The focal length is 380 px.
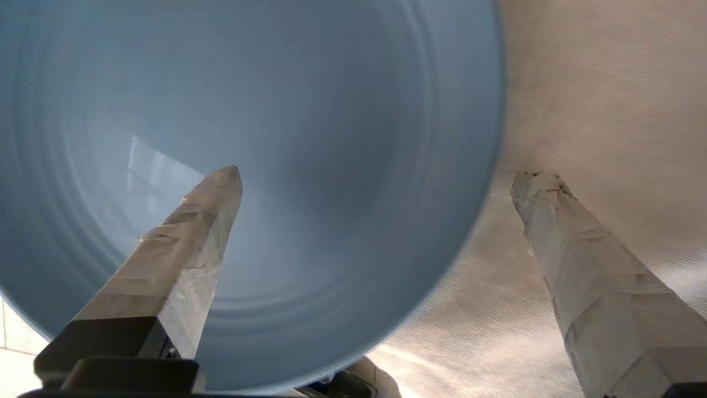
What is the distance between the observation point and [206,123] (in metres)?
0.145

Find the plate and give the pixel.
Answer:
(237, 104)

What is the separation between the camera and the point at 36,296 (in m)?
0.128

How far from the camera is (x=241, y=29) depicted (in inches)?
5.22

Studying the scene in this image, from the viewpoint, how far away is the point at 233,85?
140 millimetres

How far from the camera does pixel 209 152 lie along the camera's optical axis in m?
0.148

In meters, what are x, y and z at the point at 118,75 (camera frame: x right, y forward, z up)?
(-0.089, 0.141, 0.047)

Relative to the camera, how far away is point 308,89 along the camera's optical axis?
0.133 metres

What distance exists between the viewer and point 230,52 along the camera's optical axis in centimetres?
13.6

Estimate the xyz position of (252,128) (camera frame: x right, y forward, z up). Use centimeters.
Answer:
(-3.8, 14.2, 2.7)

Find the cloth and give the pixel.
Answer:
[606,104]

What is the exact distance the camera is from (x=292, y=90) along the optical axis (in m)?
0.135
